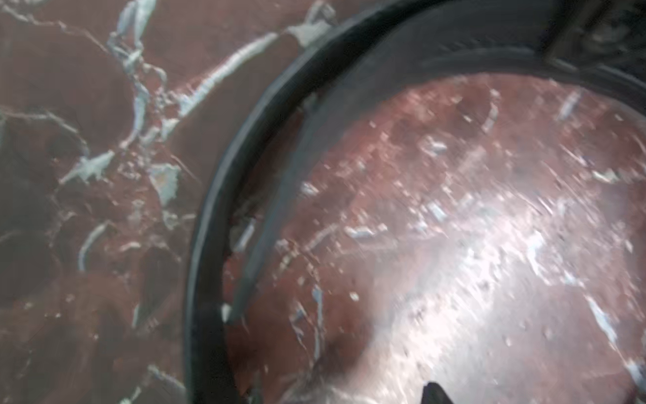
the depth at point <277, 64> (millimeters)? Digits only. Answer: 124
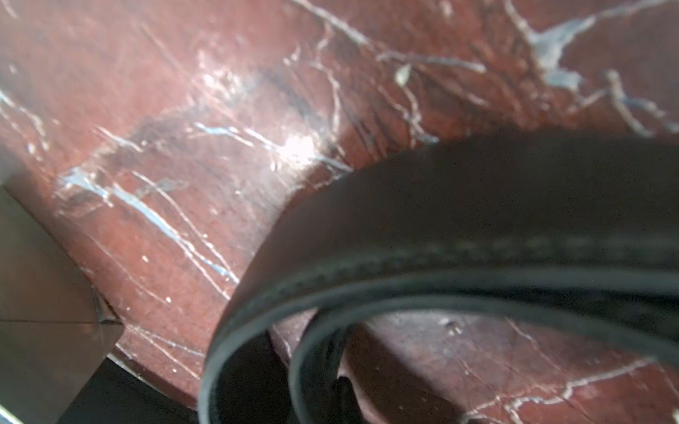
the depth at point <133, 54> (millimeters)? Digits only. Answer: 67
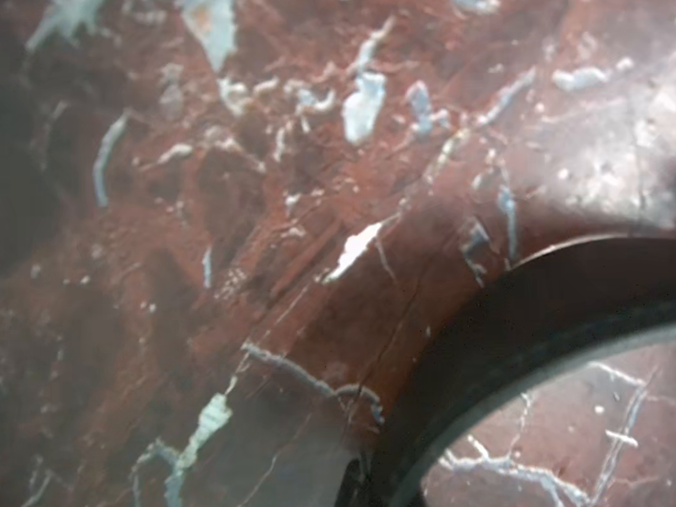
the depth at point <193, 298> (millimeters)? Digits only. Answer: 98
